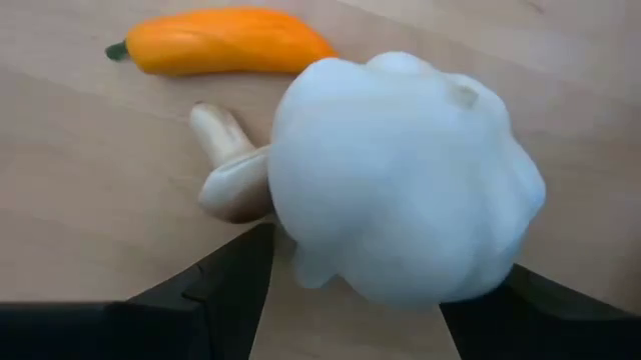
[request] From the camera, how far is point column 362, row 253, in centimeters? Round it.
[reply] ~6 cm
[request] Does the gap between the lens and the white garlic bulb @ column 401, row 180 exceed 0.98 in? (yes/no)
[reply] yes
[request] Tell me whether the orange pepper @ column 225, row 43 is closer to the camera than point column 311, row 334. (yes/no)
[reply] yes
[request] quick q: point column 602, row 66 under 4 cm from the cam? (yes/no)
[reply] no
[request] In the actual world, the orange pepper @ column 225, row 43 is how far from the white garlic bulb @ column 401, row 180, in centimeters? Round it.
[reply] ~6 cm
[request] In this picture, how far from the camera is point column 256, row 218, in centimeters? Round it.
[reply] ~9 cm
